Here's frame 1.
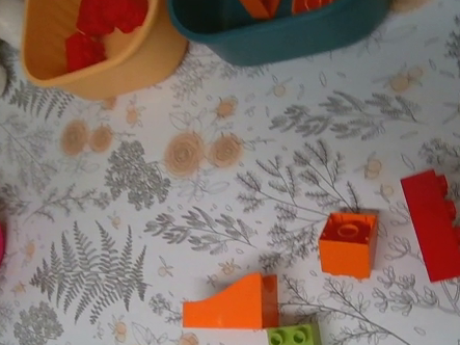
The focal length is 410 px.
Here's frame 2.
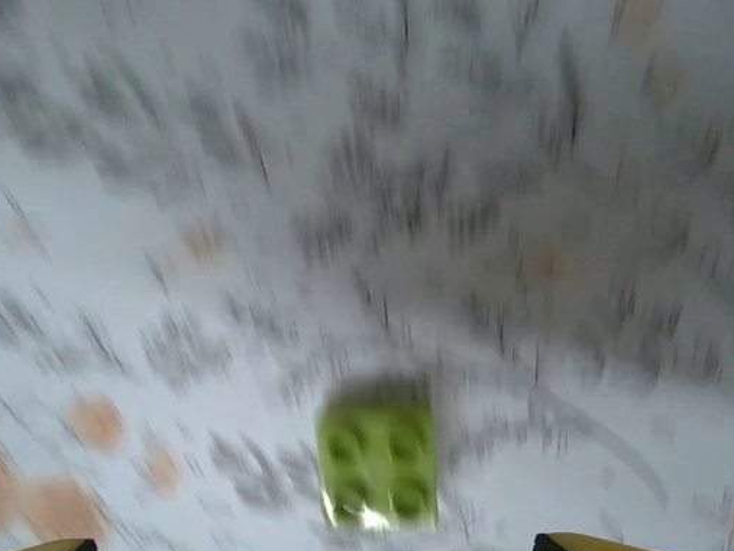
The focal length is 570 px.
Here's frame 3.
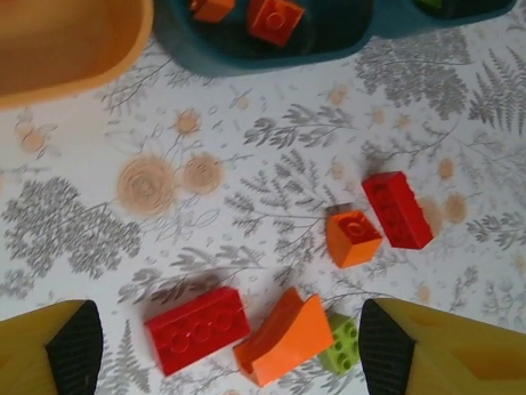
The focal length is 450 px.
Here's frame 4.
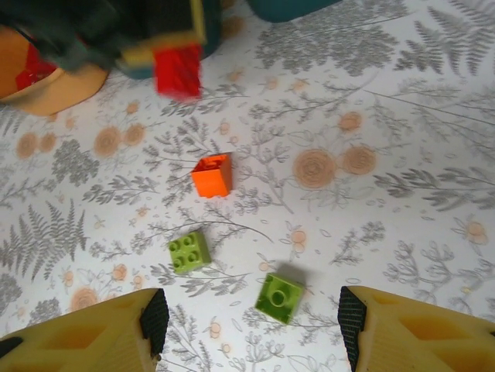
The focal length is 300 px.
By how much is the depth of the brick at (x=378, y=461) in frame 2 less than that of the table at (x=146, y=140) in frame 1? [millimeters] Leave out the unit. 230
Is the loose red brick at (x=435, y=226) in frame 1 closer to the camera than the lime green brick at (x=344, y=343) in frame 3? yep
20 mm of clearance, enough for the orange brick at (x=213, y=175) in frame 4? nope
